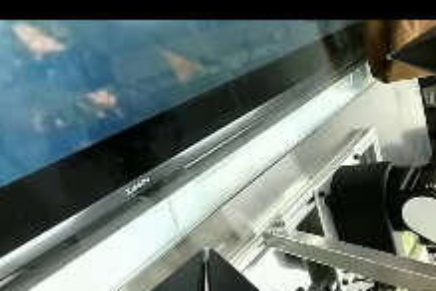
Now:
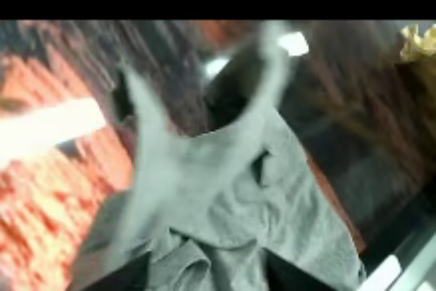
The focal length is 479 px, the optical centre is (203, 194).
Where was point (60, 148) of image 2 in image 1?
out of view
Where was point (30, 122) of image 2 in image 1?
out of view
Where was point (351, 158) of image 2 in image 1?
out of view
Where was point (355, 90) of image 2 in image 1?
out of view
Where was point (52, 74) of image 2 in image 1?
out of view
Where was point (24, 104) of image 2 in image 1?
out of view
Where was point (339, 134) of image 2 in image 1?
out of view
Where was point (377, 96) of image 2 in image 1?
out of view
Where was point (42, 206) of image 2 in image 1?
out of view
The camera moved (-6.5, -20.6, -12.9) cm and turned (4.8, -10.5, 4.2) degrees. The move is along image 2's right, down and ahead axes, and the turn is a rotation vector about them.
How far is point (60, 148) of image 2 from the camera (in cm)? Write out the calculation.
Match in image 1: out of view, so can't triangulate
Estimated depth: about 41.4 cm
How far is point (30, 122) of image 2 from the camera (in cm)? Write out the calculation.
Match in image 1: out of view, so can't triangulate
Estimated depth: about 40.2 cm
